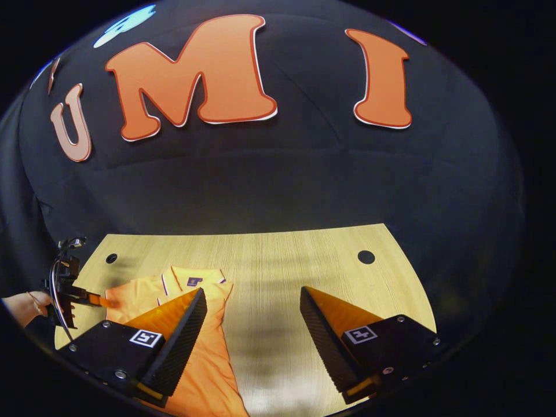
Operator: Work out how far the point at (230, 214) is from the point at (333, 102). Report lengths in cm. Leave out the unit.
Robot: 40.3
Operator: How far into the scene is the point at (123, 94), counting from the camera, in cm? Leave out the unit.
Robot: 21.7
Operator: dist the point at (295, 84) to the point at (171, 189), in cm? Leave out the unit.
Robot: 40.2
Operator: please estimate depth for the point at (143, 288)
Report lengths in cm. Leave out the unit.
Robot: 35.5
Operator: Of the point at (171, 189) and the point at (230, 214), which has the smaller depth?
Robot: point at (171, 189)
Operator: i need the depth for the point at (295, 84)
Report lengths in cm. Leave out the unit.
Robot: 26.6
